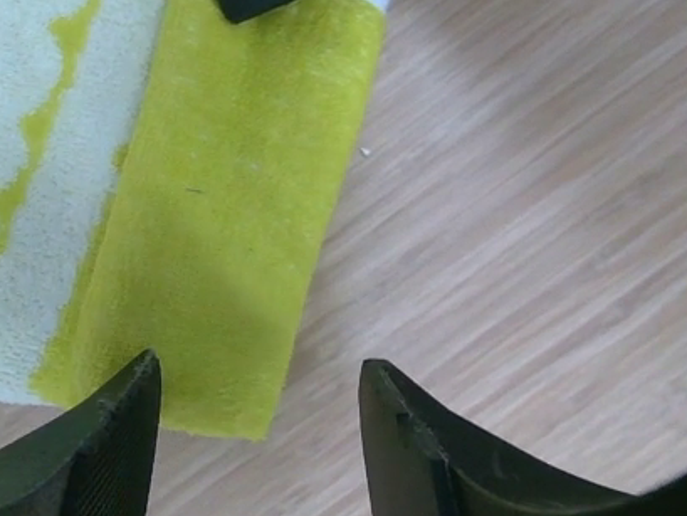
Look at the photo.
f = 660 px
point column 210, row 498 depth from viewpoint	0.19 m.
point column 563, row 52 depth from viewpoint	0.19 m.
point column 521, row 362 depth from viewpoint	0.20 m.
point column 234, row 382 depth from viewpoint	0.17 m.
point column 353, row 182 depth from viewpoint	0.18 m.
